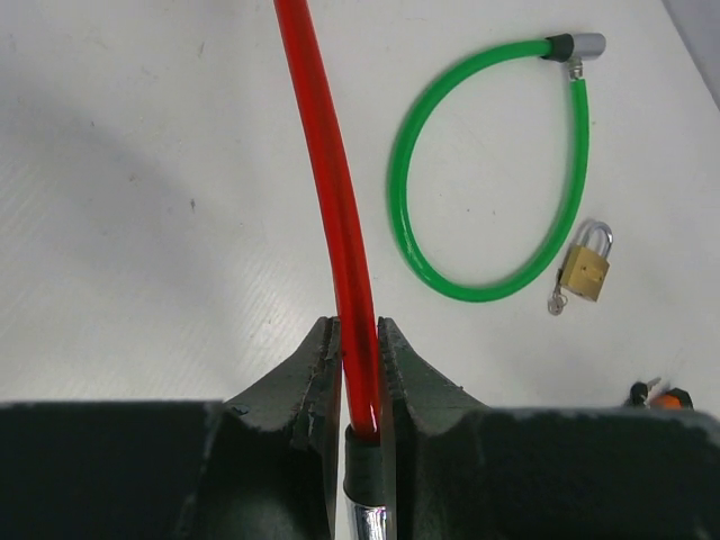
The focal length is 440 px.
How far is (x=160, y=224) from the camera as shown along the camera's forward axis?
0.259 meters

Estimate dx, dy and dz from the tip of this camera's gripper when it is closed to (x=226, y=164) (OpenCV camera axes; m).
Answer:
(-0.083, -0.086, 0.122)

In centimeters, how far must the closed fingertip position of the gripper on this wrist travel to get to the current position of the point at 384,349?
3.8

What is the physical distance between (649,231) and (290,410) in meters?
0.508

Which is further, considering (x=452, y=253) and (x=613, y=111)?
(x=613, y=111)

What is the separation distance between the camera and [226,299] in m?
0.281

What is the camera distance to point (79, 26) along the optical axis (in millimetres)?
231

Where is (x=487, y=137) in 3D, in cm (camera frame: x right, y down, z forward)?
(10.3, -11.1, 35.6)

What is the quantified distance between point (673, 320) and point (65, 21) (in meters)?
0.611

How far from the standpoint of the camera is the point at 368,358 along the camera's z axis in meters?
0.128

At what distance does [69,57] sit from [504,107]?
30.2cm

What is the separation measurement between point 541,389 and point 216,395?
300mm

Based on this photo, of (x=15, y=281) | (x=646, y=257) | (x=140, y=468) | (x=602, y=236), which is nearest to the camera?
(x=140, y=468)

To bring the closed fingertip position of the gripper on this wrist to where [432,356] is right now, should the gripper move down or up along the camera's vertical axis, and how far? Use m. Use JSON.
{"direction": "down", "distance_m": 0.048}

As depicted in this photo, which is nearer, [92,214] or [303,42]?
[303,42]

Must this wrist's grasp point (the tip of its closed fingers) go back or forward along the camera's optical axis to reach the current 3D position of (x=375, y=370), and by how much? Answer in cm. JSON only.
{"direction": "back", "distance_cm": 2.2}

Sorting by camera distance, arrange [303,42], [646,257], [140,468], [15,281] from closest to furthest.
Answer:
[140,468]
[303,42]
[15,281]
[646,257]

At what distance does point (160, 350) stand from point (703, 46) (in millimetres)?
604

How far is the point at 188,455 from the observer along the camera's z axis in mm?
32

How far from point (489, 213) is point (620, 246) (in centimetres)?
17.7

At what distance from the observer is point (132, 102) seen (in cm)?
24.5

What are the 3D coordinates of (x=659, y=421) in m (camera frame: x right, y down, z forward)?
(0.023, 0.011, 0.033)

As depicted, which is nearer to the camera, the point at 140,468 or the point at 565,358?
the point at 140,468

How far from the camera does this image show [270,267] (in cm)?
29.1

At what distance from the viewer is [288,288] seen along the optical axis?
0.977ft

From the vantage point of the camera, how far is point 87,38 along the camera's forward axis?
0.233 m

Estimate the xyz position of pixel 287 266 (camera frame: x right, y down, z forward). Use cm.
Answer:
(-4.9, -0.6, 29.6)
